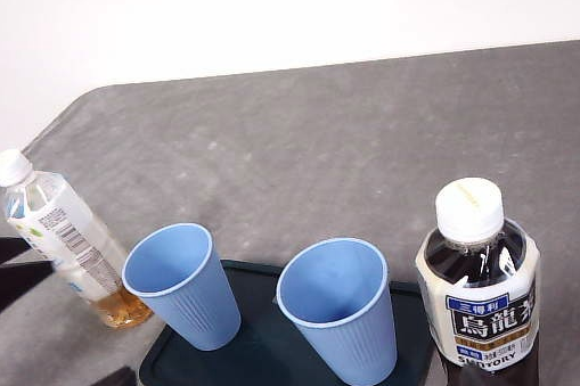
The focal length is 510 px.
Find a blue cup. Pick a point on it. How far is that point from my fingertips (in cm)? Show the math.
Where the fingertips would meet: pixel (302, 381), depth ≈ 12.3 cm
Blue cup: pixel (173, 271), depth ≈ 48.1 cm
Ahead = object depth - fingertip depth = 48.1 - 12.3 = 35.8 cm
Right of the fingertips ≈ -11.8 cm
Down from the fingertips ≈ -1.7 cm
Distance = √(ahead² + right² + down²) = √(35.8² + (-11.8)² + (-1.7)²) = 37.7 cm
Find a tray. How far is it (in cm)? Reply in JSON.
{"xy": [268, 379], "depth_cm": 45.3}
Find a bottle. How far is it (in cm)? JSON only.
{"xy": [42, 205], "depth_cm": 43.8}
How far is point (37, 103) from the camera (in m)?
1.117
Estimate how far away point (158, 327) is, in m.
0.536
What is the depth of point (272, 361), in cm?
46.3
